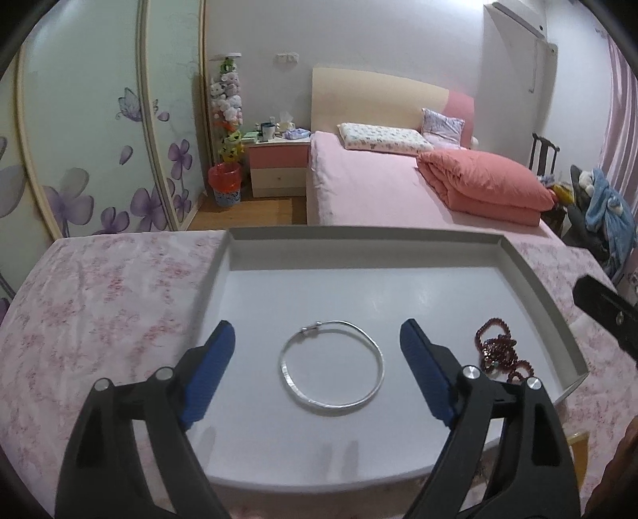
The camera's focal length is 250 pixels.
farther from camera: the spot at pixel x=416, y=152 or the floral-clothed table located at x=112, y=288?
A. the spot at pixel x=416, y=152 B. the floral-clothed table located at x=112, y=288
A
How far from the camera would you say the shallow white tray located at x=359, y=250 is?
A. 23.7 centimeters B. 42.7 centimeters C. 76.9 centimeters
A
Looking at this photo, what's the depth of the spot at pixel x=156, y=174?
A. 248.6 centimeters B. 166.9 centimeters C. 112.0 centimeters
C
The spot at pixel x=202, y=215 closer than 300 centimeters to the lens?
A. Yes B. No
A
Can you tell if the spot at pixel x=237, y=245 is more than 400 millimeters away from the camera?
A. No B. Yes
A
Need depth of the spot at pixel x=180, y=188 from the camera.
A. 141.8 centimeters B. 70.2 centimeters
A
